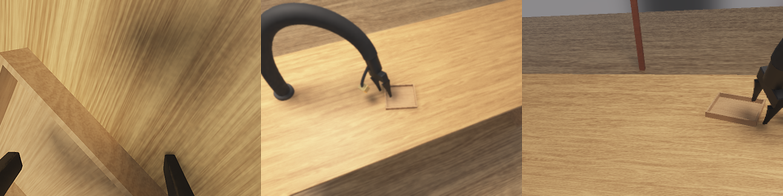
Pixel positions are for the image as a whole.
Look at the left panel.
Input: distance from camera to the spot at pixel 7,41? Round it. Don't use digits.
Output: Twelve centimetres
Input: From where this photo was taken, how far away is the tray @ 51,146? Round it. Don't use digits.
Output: Fourteen centimetres
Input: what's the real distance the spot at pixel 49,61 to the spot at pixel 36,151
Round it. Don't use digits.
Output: Eight centimetres
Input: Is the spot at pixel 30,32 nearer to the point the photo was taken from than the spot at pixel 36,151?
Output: Yes
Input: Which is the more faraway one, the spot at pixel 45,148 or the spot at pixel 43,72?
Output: The spot at pixel 45,148
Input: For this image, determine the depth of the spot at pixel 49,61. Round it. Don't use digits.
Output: Eleven centimetres
